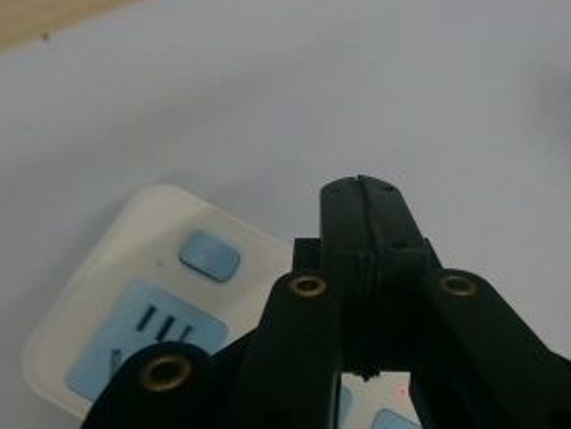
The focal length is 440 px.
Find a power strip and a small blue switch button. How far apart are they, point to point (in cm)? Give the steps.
Power strip: at (175, 277), depth ≈ 13.6 cm
Small blue switch button: at (208, 255), depth ≈ 14.0 cm
Offset in the image plane ≈ 1.1 cm
Depth offset = 14.0 − 13.6 = 0.4 cm
Total distance = √(offset in the image plane² + depth offset²) = √(1.1² + 0.4²) = 1.2 cm
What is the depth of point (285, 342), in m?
0.059
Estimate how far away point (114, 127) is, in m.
0.183
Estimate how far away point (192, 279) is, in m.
0.136
